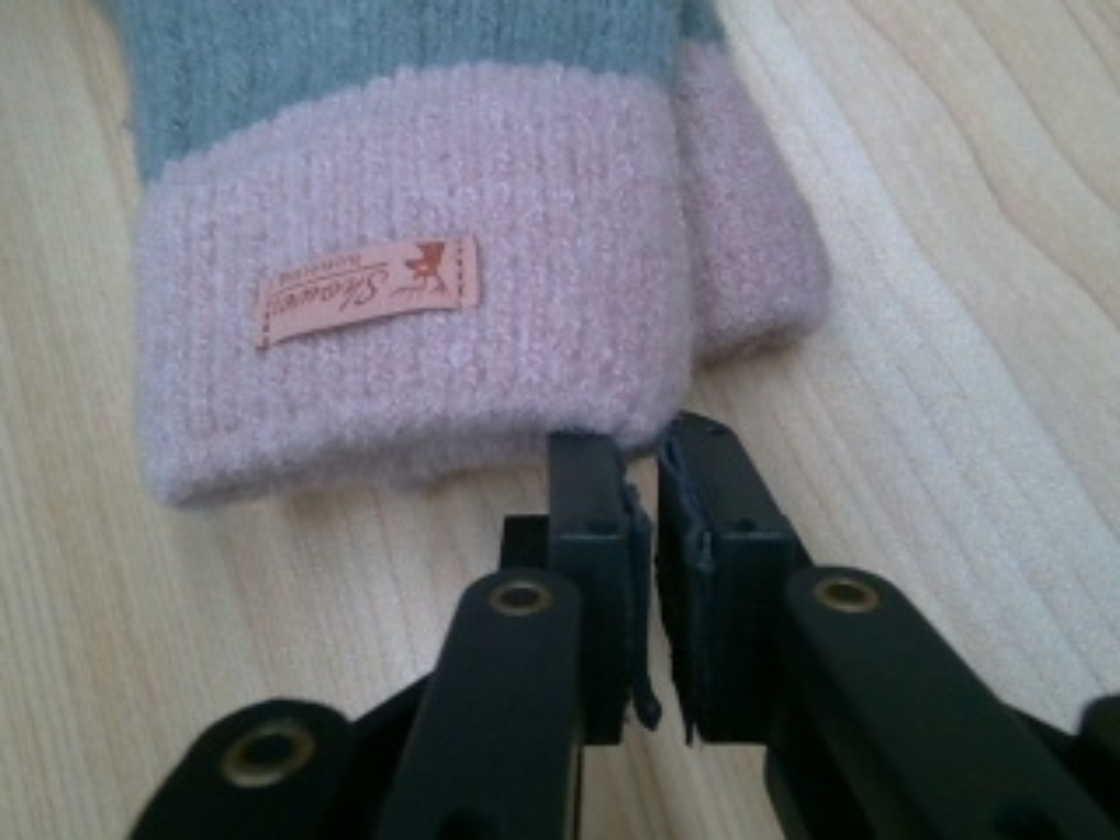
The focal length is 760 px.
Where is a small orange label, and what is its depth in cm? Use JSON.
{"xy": [369, 292], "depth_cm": 10.9}
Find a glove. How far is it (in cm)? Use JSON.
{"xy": [355, 68], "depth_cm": 12.1}
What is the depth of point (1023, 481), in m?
0.12
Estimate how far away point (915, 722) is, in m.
0.05
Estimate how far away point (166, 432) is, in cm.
11.3
